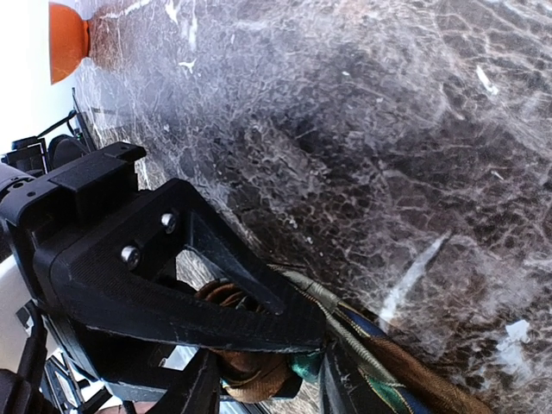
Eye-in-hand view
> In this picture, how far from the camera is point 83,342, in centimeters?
Roughly 8.0 centimeters from the viewpoint.
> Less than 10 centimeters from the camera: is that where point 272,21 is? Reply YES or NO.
YES
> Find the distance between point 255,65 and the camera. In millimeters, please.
Point 255,65 sits about 92 millimeters away.
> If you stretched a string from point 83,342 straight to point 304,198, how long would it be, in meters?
It comes to 0.090 meters.
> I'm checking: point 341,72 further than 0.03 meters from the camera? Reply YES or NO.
YES
